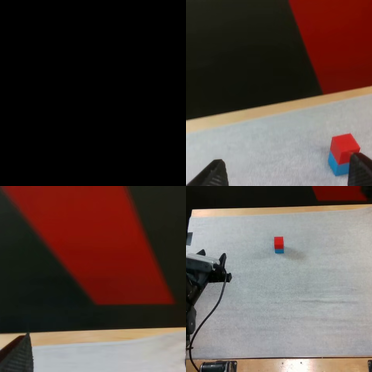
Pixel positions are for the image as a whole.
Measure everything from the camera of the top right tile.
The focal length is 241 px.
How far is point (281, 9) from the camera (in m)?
0.833
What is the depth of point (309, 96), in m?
1.114
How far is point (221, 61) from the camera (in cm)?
90.6
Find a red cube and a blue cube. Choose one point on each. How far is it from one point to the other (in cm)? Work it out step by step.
Red cube: pixel (345, 146), depth ≈ 46.0 cm
Blue cube: pixel (338, 167), depth ≈ 47.9 cm
Difference across the image ≈ 4.5 cm
Depth difference = 47.9 - 46.0 = 1.9 cm
Distance = sqrt(difference across the image^2 + depth difference^2) = sqrt(4.5^2 + 1.9^2) = 4.9 cm
